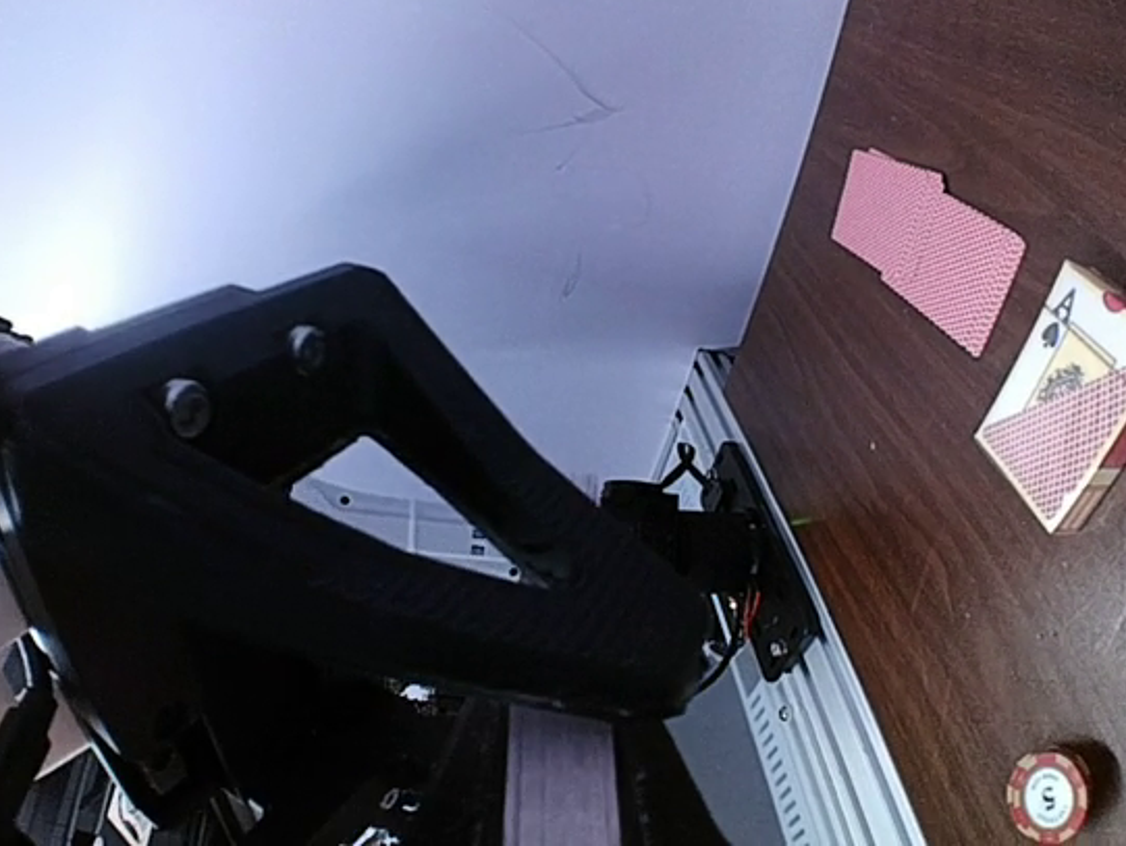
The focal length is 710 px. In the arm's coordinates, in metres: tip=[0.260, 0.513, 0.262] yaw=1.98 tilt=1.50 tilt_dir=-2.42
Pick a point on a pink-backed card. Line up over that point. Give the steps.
Pink-backed card: at (883, 192)
Spot straight below the gripper: (557, 719)
Offset right in the picture: about -0.047 m (measured parallel to the ground, though from here the point appears right of the landing spot)
Offset up in the picture: about 0.323 m
Picture right, in the arm's axes = (cos(yaw), sin(yaw)) = (cos(1.98), sin(1.98)) = (-0.398, 0.917)
Picture up, in the arm's axes = (-sin(yaw), cos(yaw)) = (-0.917, -0.398)
Move = offset right * picture right + offset up * picture up = -0.047 * (-0.398, 0.917) + 0.323 * (-0.917, -0.398) = (-0.277, -0.172) m
Goal = tip + move = (0.260, 0.513) + (-0.277, -0.172) = (-0.017, 0.341) m
Length of the move = sqrt((-0.277)^2 + (-0.172)^2) = 0.326 m
Lined up before moving (within 0.02 m)? 0.326 >= 0.02, so no
